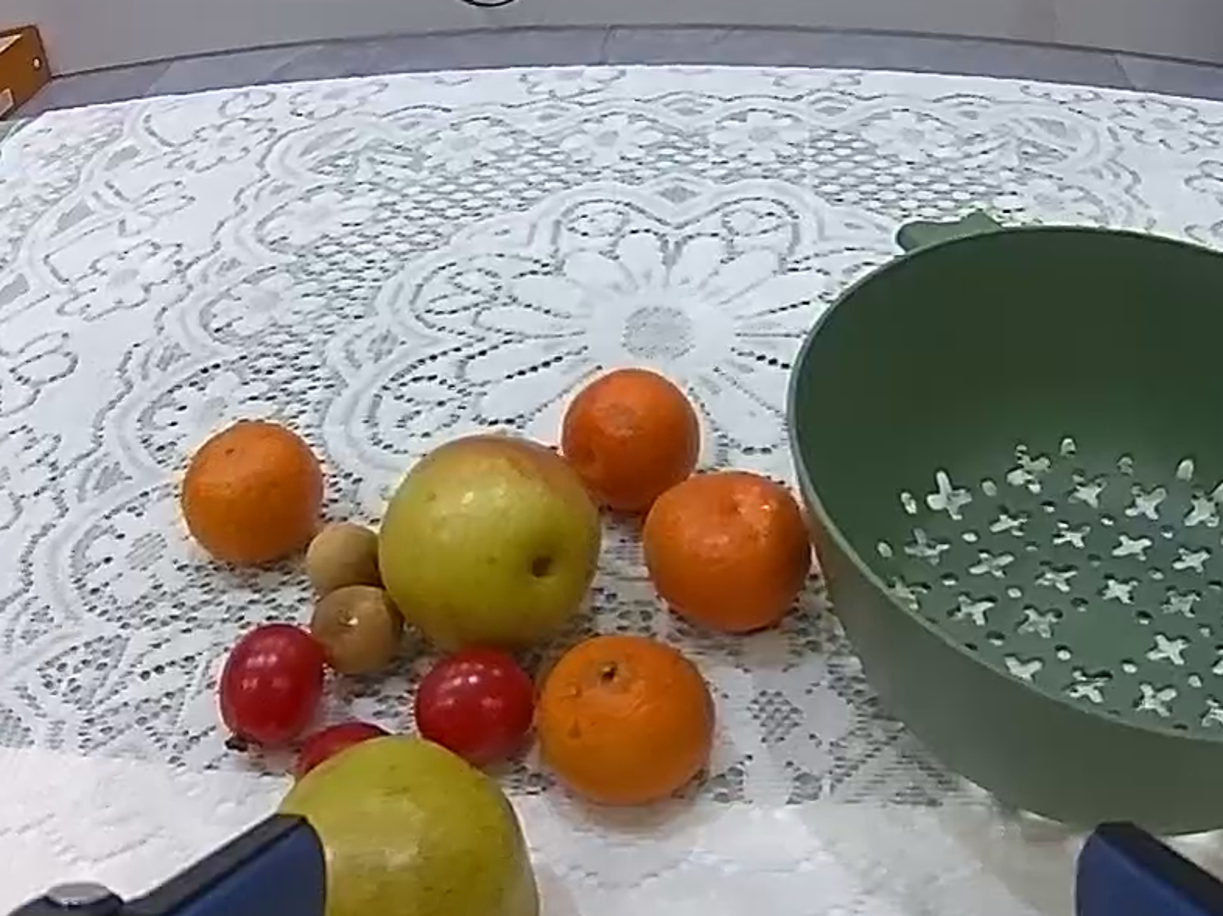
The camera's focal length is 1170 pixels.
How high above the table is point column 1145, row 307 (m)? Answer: About 0.060 meters
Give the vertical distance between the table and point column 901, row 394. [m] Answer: About 0.043 meters
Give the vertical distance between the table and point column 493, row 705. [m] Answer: About 0.021 meters
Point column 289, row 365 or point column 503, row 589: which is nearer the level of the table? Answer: Point column 289, row 365
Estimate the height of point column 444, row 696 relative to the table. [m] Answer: About 0.023 meters
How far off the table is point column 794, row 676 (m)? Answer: About 0.000 meters
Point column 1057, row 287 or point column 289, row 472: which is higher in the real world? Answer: Point column 1057, row 287
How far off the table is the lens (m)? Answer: About 0.264 meters
